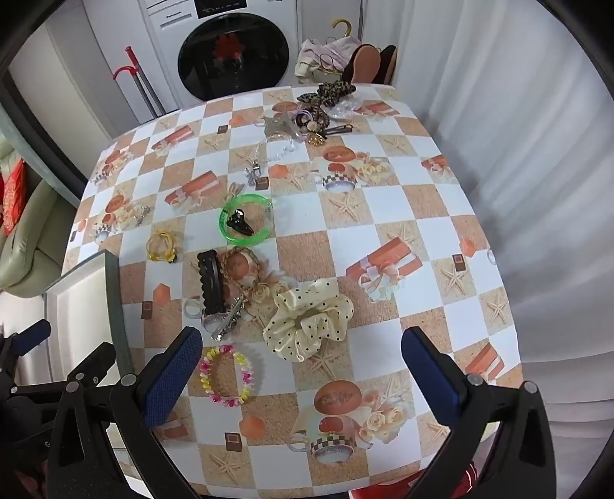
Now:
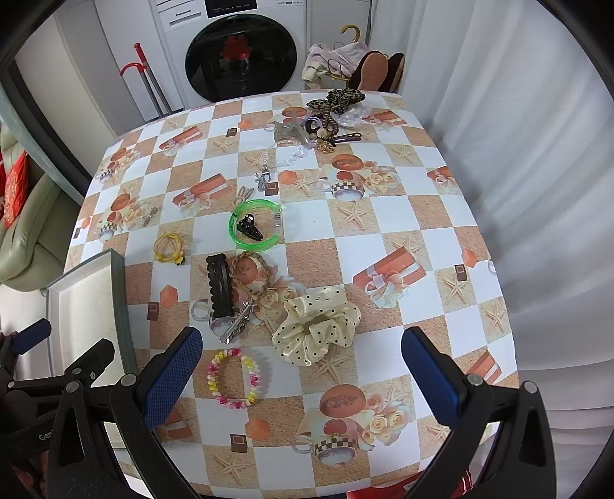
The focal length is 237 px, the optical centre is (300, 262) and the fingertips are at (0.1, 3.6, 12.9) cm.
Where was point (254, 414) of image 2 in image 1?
[248, 412]
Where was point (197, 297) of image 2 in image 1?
[190, 294]
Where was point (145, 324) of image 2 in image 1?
[139, 323]
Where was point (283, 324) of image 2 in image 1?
[273, 319]
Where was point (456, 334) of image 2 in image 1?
[455, 327]
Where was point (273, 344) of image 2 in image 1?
[265, 340]
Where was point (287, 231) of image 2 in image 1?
[278, 225]
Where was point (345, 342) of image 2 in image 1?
[337, 336]
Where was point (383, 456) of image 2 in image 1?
[382, 454]
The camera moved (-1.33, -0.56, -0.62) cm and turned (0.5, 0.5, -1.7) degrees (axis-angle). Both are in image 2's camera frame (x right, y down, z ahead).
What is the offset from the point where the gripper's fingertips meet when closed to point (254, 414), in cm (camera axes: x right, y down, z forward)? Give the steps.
Same point in image 1: (248, 412)
Lens distortion: too large to triangulate
Depth by eye ~ 23.0 cm
Right of the camera ~ -5.4 cm
Down from the camera ~ 17.7 cm
From the fingertips = (right, down, depth) - fingertips = (-5.4, 17.7, 23.0) - (0.1, 3.6, 12.9) = (-5.5, 14.1, 10.1) cm
If I closed now, would that point be between the fingertips? no
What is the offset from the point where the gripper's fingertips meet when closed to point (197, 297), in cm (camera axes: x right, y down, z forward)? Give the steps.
Same point in image 1: (190, 294)
Lens distortion: too large to triangulate
Depth by eye ~ 28.4 cm
Right of the camera ~ -13.4 cm
Down from the camera ~ 4.6 cm
From the fingertips = (right, down, depth) - fingertips = (-13.4, 4.6, 28.4) - (0.1, 3.6, 12.9) = (-13.5, 1.0, 15.5) cm
If I closed now, would that point be between the fingertips? no
